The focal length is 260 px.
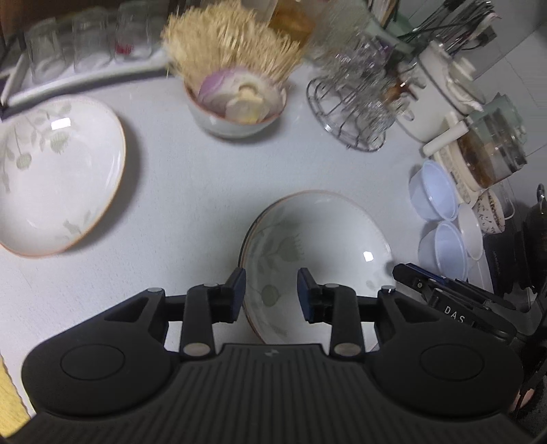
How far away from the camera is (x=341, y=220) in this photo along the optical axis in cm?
28.8

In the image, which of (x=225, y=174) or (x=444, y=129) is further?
(x=444, y=129)

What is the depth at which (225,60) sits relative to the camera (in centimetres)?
22.9

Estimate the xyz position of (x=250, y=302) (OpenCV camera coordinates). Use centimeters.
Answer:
(-2.1, 8.0, 22.4)

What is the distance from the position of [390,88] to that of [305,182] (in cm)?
18.4

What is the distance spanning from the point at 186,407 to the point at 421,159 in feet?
1.881

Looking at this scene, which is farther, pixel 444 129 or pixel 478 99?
pixel 444 129

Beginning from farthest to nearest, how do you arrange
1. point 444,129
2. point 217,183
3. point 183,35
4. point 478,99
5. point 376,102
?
point 444,129 > point 478,99 > point 376,102 > point 217,183 > point 183,35

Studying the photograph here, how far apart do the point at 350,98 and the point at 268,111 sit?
0.166 m

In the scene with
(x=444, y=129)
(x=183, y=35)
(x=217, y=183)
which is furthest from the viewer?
(x=444, y=129)

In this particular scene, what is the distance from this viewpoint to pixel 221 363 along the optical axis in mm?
54

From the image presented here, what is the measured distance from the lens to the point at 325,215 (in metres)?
0.280

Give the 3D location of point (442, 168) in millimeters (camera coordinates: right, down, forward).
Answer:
(333, -91, 417)

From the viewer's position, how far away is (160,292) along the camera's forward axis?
0.294ft

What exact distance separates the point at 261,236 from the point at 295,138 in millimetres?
171

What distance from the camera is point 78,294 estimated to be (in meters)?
0.181

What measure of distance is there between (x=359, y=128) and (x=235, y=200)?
0.234m

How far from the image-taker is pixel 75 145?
21.9 cm

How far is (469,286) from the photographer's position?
211 mm

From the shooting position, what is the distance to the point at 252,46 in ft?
0.789

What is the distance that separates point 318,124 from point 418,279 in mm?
266

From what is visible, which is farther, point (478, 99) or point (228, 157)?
point (478, 99)

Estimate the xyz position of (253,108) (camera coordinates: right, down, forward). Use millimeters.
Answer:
(-19, -103, 230)
